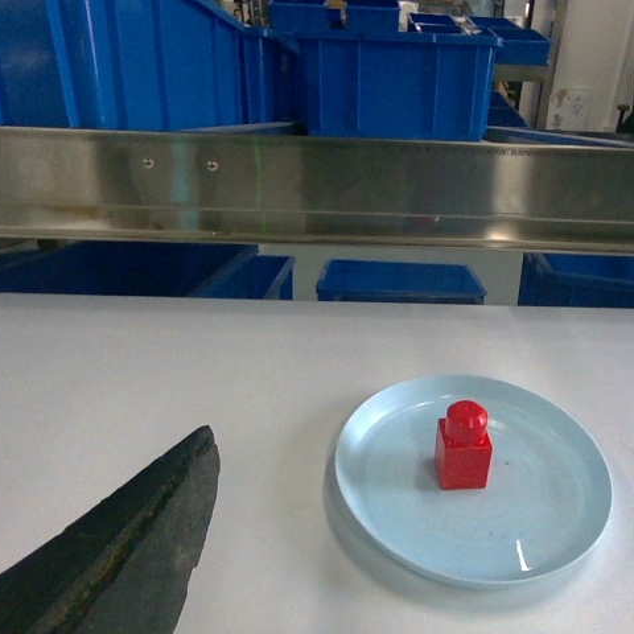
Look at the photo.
> If you kept only the pixel columns with index above width / 2, would the red block near (464, 448) still be visible? Format: JSON
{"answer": "yes"}
> Turning the camera which way, left or right, would fail to move the pale blue plate near (540, 517) toward the centre of the frame? Format: JSON
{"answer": "left"}
